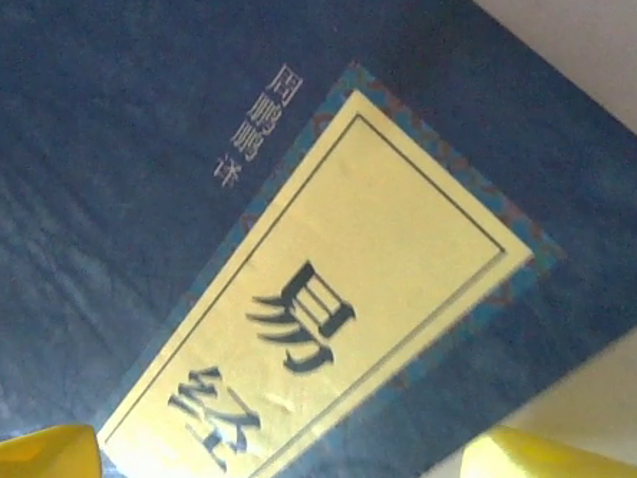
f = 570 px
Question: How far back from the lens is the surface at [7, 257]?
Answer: The surface at [7, 257] sits about 119 millimeters away.

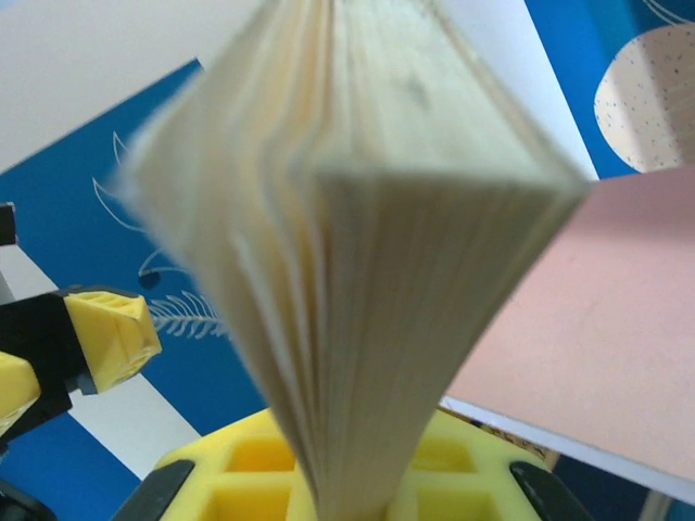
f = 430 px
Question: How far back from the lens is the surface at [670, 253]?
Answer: The surface at [670, 253] sits about 199 millimeters away.

